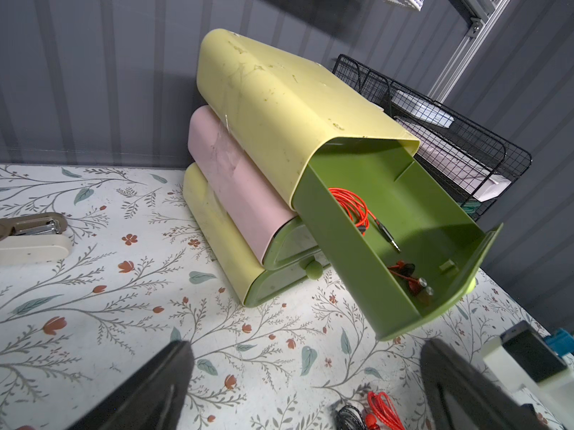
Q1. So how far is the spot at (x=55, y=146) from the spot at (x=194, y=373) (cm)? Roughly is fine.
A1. approx. 37 cm

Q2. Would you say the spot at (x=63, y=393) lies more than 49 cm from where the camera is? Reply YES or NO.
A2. NO

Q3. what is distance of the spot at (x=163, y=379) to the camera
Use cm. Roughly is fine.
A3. approx. 8 cm

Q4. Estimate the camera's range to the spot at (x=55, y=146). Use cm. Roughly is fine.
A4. approx. 38 cm

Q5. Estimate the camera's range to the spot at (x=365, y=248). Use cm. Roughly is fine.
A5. approx. 15 cm

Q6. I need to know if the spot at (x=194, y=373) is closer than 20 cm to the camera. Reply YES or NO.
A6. NO

